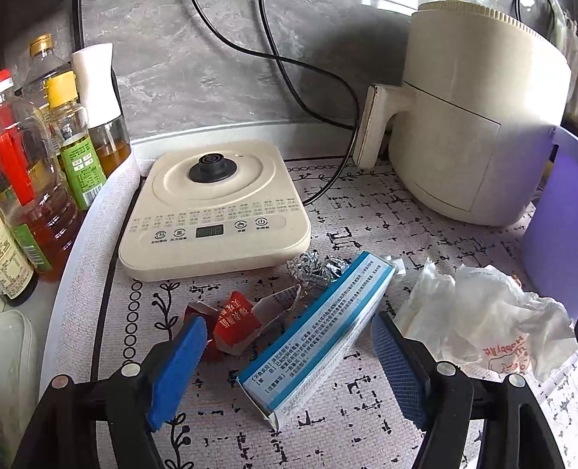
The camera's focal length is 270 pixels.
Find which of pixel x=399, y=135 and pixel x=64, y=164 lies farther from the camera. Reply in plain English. Depth comparison of pixel x=399, y=135 and pixel x=64, y=164: the farther is pixel x=399, y=135.
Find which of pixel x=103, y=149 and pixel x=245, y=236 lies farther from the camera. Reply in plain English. Depth comparison of pixel x=103, y=149 and pixel x=245, y=236: the farther is pixel x=103, y=149.
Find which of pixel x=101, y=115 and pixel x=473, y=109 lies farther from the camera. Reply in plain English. Depth comparison of pixel x=101, y=115 and pixel x=473, y=109: the farther is pixel x=101, y=115.
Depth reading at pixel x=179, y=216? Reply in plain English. Pixel x=179, y=216 appears at a camera distance of 0.238 metres.
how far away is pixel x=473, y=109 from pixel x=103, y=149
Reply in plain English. In the real scene, pixel x=103, y=149 and pixel x=473, y=109 are separated by 0.409 metres, point to point.
